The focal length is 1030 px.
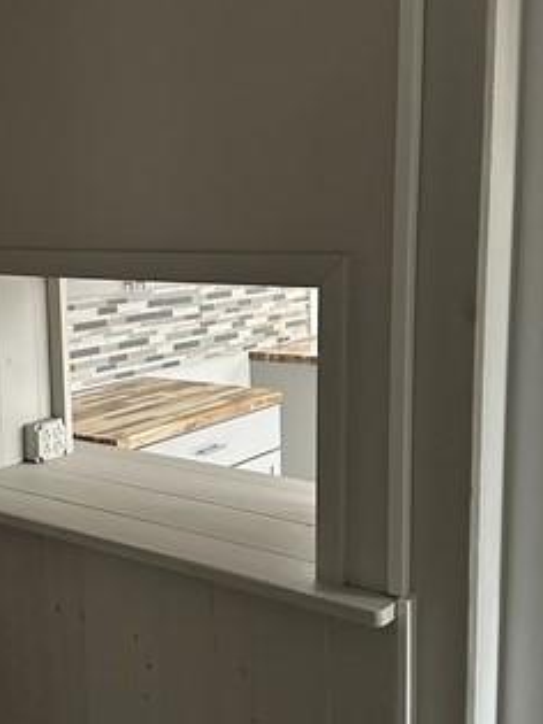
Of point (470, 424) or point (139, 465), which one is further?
point (139, 465)

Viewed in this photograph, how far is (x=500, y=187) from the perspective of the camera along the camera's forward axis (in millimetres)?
1553

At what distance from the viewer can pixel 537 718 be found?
170 centimetres

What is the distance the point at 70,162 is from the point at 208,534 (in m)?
0.74

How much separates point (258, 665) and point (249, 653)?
3 centimetres

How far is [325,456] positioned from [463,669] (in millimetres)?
392

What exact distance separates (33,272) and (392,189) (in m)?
0.78

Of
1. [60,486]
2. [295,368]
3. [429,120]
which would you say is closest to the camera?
[429,120]

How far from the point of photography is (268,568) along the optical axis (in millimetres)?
1748

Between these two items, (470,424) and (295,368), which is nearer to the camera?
(470,424)

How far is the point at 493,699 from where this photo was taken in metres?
1.70

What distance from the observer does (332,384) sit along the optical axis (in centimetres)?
165

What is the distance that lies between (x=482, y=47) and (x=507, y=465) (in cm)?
64

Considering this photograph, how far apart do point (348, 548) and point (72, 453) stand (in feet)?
3.20

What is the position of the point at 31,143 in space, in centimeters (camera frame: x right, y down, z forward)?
(-46, -42, 195)

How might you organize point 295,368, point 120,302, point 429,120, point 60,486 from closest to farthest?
point 429,120 → point 60,486 → point 120,302 → point 295,368

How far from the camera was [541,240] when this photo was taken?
160 centimetres

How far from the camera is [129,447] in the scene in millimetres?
2786

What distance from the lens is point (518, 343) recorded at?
1633 mm

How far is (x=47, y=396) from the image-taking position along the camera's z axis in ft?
7.87

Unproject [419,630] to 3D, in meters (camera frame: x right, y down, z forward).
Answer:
(0.23, 0.43, 1.65)

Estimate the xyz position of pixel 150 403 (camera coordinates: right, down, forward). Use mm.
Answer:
(-392, 134, 3300)

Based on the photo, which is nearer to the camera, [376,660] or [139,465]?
[376,660]
